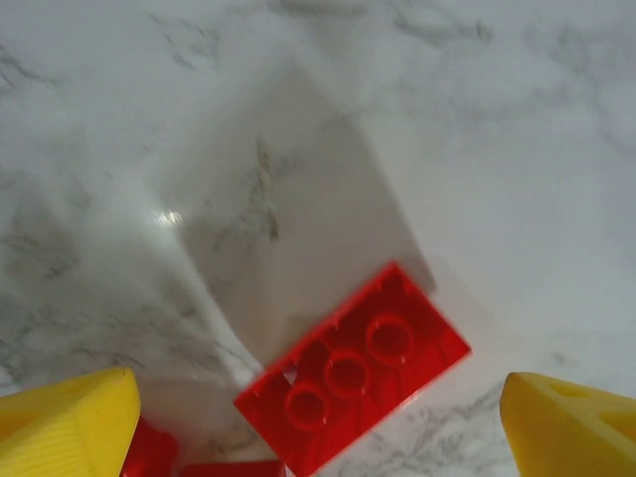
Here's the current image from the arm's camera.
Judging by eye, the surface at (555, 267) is 12.0 cm from the camera.
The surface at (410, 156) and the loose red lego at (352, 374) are 6.9 cm apart.
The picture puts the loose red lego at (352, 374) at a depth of 11.3 cm.
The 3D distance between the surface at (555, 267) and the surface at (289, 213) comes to 8.5 cm.
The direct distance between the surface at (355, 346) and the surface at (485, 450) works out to 6.0 cm.
